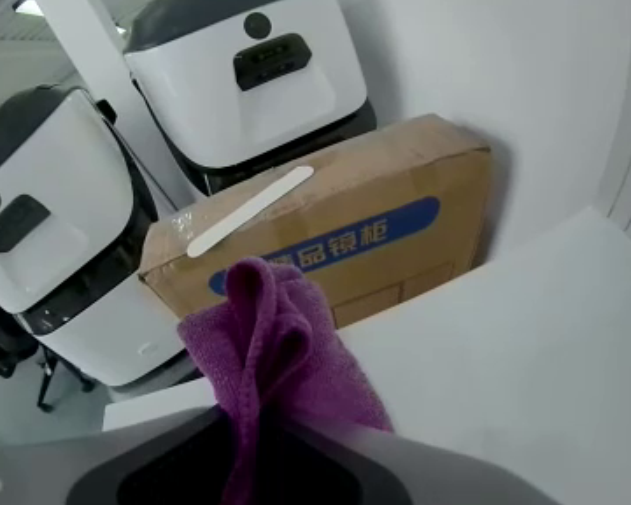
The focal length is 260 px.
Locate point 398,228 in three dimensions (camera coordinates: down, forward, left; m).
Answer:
(-0.038, 0.433, -0.134)

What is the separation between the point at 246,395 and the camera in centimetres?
8.7

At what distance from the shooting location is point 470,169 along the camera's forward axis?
0.405 m

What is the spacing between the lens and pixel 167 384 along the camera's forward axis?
2.304 ft

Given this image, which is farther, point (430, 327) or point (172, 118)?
point (172, 118)

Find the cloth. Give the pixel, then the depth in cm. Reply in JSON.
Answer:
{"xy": [274, 337], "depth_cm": 9.9}

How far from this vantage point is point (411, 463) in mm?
60

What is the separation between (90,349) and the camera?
539 mm

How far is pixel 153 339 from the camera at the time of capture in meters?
0.647

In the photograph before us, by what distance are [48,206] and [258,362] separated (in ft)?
1.968

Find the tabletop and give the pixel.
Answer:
[572,365]

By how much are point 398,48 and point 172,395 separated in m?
0.811

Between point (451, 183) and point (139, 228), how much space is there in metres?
0.651

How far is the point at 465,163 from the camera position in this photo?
1.306ft

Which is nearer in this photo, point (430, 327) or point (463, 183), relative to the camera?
point (430, 327)

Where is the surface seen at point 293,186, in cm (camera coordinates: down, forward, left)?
(-10.1, 40.3, 3.2)

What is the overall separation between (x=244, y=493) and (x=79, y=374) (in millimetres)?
1480

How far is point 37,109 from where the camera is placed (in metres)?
0.316

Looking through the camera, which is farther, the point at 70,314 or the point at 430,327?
the point at 70,314
